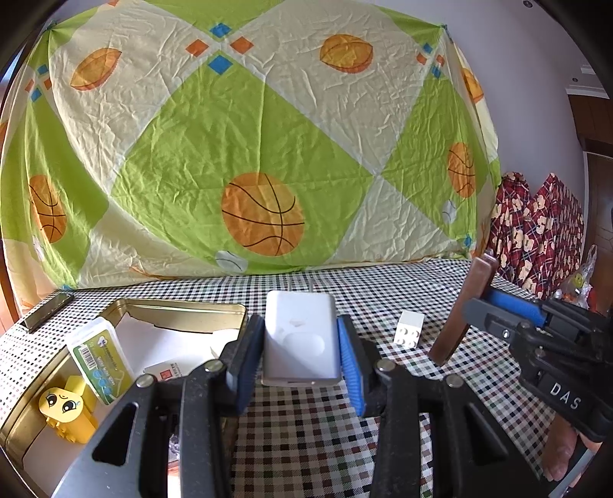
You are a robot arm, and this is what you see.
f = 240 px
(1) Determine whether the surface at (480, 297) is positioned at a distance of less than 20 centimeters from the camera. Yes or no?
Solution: yes
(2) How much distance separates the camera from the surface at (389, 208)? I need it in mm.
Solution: approximately 482 millimeters
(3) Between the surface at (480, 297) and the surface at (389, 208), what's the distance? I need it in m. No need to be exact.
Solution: approximately 0.39 meters
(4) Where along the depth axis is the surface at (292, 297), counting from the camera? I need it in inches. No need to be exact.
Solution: approximately 5 inches
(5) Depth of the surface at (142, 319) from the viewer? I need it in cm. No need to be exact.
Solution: approximately 27 centimeters
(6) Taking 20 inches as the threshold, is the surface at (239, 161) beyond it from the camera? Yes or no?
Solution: no
